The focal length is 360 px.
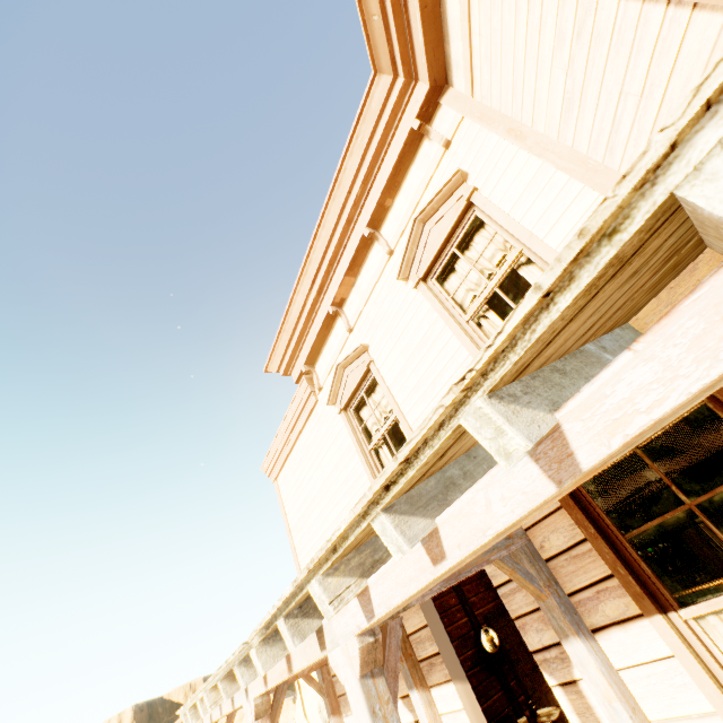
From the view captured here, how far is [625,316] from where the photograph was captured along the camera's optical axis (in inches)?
83.3

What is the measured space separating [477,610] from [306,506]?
4.63m

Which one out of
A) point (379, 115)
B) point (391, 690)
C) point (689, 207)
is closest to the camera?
point (689, 207)

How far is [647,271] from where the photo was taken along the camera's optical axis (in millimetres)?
1271

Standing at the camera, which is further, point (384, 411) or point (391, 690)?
point (384, 411)

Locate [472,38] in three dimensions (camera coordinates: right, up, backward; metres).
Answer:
(1.05, 3.04, -3.41)

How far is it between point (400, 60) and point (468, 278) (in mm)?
2575

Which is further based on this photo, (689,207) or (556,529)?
(556,529)

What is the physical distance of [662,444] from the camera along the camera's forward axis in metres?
2.65

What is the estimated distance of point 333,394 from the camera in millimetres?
6027

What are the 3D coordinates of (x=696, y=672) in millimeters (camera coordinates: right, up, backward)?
(2116, -1966, -2283)

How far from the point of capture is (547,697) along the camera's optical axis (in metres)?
7.44

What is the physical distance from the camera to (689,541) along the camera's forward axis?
455 cm

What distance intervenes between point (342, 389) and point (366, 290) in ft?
5.37

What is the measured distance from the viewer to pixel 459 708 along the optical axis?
3.86 m

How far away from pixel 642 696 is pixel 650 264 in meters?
3.16

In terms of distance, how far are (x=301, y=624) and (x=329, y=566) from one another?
837 mm

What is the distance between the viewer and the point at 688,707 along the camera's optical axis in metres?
2.33

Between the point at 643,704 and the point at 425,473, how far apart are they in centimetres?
279

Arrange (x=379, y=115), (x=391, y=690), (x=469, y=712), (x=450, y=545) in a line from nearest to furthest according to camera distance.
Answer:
(x=450, y=545) → (x=391, y=690) → (x=469, y=712) → (x=379, y=115)

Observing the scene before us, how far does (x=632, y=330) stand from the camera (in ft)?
8.24

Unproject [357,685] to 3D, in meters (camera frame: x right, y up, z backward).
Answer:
(-0.02, -1.77, -1.97)

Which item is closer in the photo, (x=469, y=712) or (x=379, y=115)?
(x=469, y=712)
